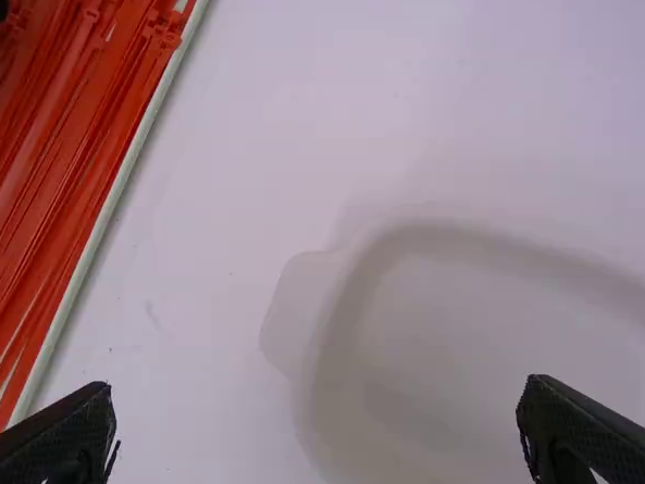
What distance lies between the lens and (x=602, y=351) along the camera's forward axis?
21.7cm

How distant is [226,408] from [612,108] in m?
0.28

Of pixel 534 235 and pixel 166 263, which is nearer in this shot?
pixel 534 235

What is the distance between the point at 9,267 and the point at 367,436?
0.794 feet

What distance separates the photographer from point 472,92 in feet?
0.83

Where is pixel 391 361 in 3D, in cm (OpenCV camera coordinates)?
(3.7, 6.5, 23.0)

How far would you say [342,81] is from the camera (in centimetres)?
26.6

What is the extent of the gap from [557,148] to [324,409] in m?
0.19

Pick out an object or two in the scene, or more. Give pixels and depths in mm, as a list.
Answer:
- shallow translucent container (445,339): 229 mm

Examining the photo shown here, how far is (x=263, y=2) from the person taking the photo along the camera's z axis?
0.935 ft

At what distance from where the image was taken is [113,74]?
281 millimetres

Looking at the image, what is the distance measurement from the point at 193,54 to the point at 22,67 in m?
0.12

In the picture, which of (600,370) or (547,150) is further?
(547,150)

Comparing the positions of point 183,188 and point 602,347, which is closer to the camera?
point 602,347

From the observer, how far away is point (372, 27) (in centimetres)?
27.1

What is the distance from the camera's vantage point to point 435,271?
236mm

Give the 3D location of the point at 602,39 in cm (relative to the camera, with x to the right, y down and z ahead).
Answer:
(16.3, -11.8, 25.0)

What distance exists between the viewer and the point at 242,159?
265 millimetres
